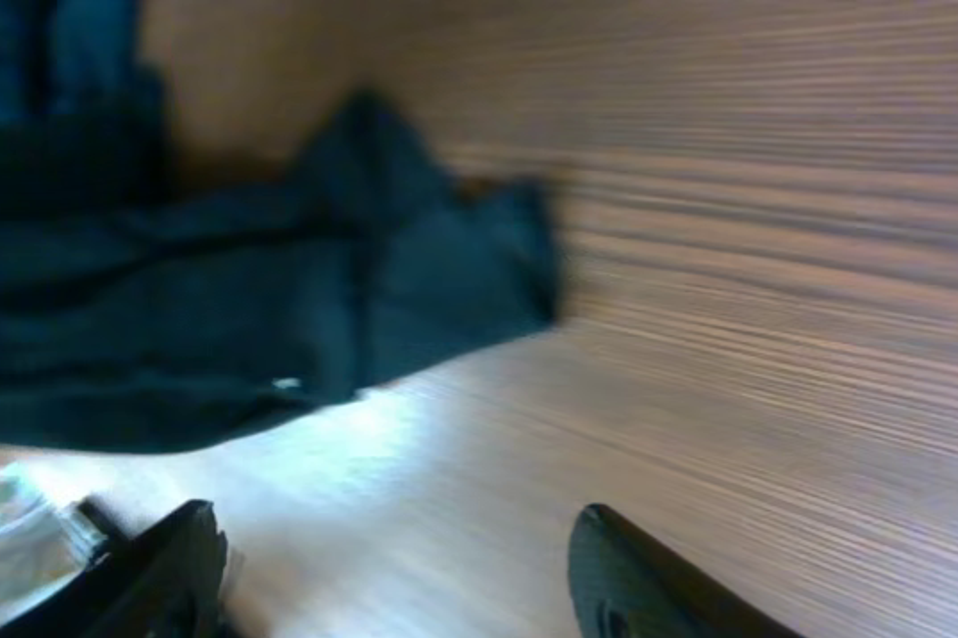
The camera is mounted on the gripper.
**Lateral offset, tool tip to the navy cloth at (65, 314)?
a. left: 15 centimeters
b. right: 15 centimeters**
a

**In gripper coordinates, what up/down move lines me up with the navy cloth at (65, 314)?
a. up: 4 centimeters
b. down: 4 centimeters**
b

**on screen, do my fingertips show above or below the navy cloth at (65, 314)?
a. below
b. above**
a

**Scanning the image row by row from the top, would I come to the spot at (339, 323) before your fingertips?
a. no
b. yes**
b

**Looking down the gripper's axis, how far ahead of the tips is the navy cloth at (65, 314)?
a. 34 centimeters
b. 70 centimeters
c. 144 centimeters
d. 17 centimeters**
d

